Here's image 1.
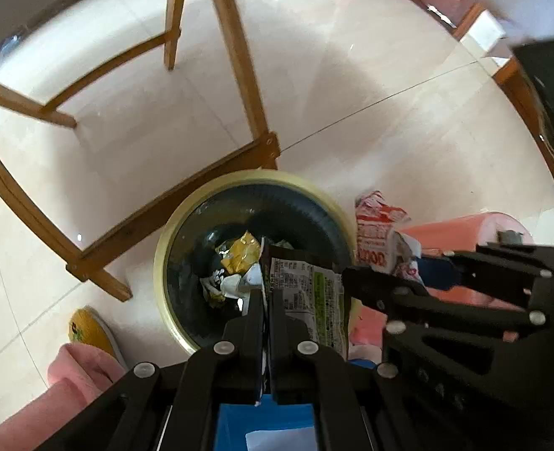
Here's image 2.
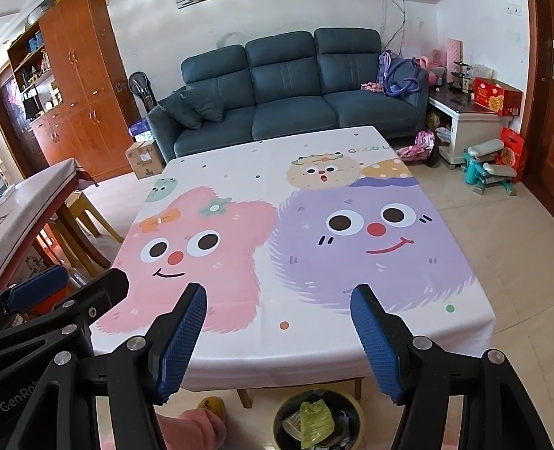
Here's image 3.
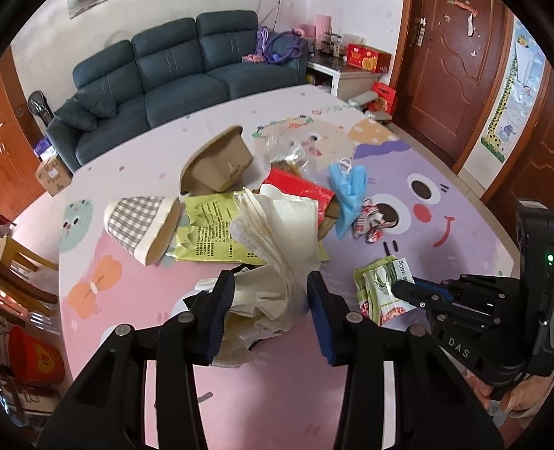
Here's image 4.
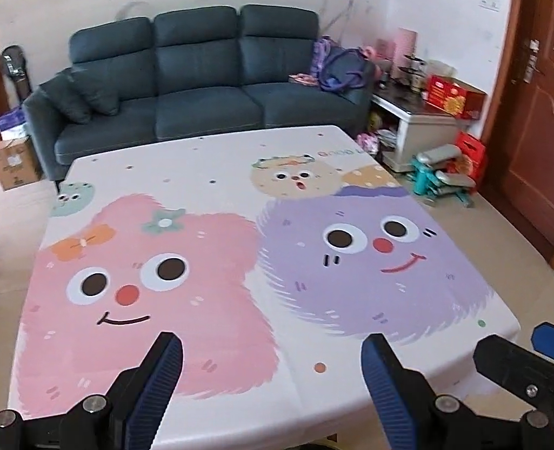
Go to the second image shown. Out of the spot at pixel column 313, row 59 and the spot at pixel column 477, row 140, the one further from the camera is the spot at pixel column 313, row 59.
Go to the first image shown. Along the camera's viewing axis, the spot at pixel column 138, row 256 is 20.0 inches out.
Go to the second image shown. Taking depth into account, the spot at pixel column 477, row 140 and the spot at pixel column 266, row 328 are 85.3 inches apart.
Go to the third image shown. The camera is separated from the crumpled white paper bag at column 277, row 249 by 5.0 inches.
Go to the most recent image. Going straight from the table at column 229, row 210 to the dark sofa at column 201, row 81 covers 77.8 inches.
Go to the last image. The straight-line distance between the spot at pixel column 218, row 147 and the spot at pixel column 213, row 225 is 11.6 inches.
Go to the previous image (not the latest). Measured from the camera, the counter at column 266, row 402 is 5.9 inches away.
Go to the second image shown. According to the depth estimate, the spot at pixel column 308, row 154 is 25.6 inches from the camera.
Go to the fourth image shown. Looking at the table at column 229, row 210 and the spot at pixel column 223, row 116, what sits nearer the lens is the table at column 229, row 210.
